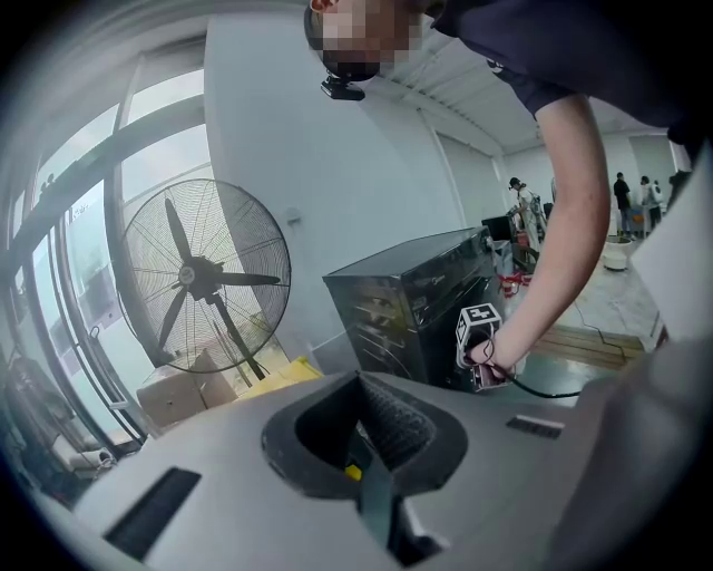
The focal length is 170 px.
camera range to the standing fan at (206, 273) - 47.8cm
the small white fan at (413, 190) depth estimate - not in the image
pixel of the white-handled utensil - not in view
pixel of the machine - (418, 306)
